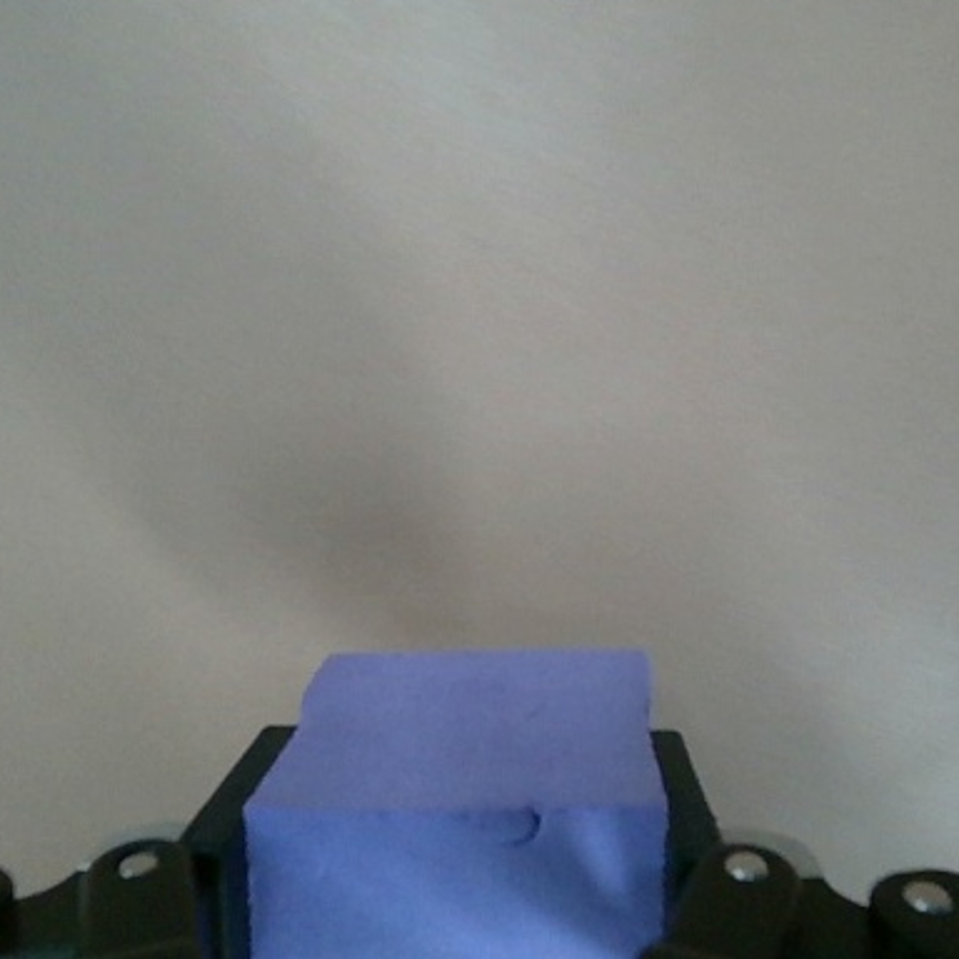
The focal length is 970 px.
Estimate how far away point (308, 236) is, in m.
0.257
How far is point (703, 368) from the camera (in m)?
0.262
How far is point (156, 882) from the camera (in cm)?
11.1
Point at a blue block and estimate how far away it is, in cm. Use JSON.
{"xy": [458, 815], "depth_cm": 12.4}
